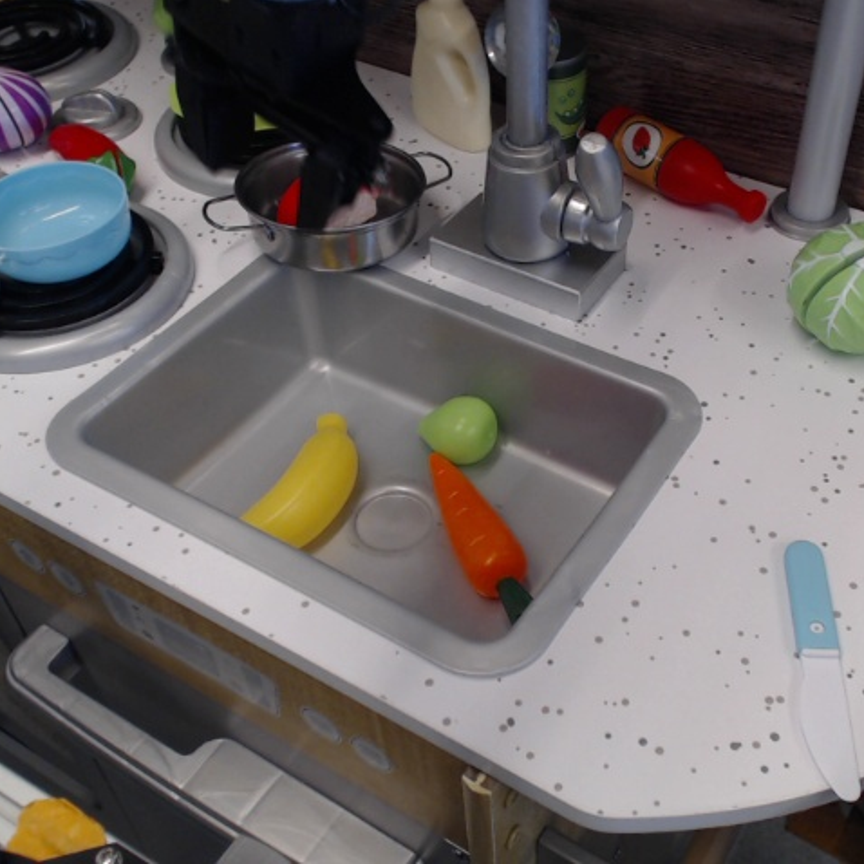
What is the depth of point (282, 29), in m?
0.377
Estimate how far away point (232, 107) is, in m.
0.448
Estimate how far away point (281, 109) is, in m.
0.417
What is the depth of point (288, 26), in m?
0.375
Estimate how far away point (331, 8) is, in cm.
39.0
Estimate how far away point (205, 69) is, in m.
0.419
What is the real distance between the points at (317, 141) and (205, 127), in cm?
5.9
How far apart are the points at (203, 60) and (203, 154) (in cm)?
4.3
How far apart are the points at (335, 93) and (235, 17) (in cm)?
4.2
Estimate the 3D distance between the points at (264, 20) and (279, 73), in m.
0.020
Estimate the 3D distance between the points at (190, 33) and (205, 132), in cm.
4.0
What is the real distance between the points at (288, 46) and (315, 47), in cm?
1.6
